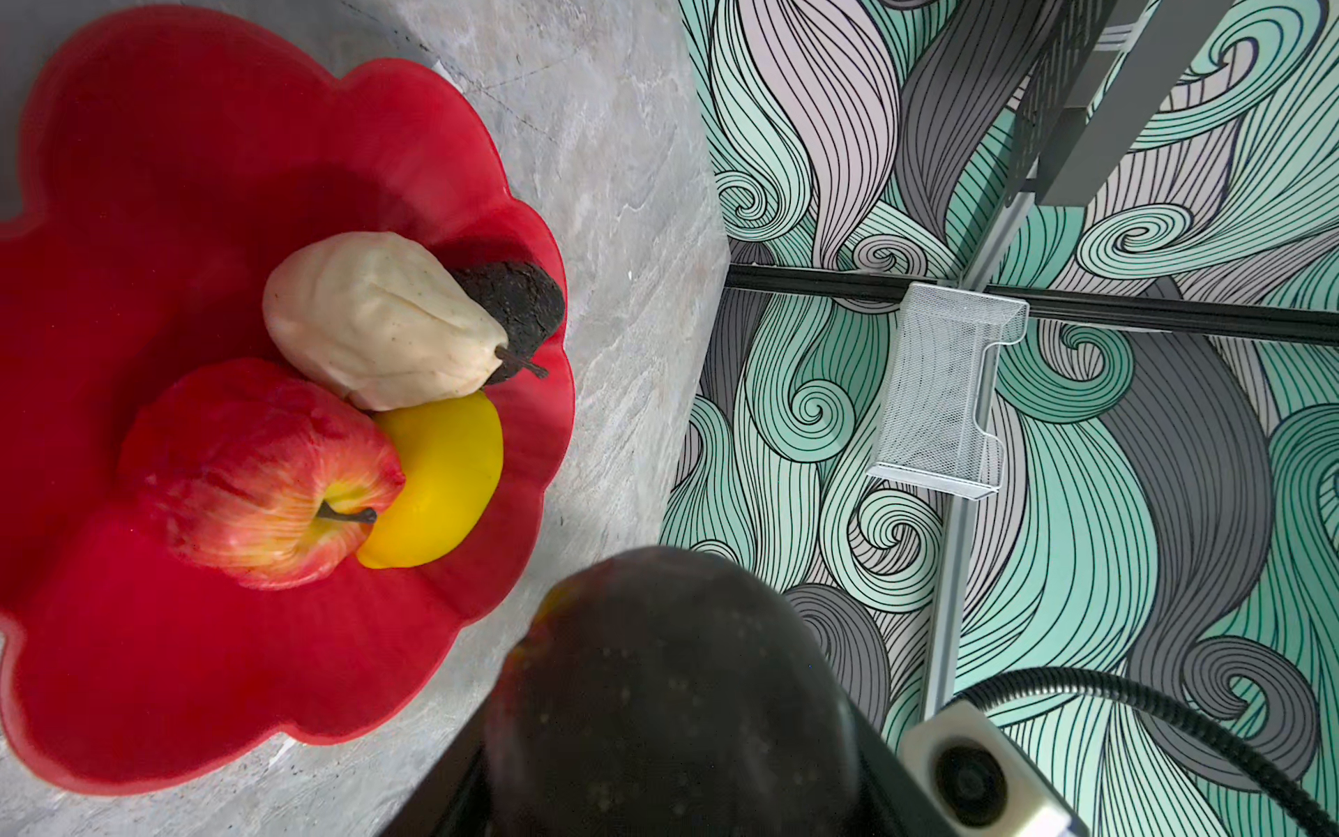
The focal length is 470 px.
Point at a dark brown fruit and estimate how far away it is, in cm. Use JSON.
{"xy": [667, 716], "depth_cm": 5.8}
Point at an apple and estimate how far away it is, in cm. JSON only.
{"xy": [258, 472], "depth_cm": 13.7}
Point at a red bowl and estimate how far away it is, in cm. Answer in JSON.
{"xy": [202, 152], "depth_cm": 13.9}
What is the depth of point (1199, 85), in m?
0.429
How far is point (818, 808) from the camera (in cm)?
5.7
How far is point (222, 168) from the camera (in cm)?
14.8
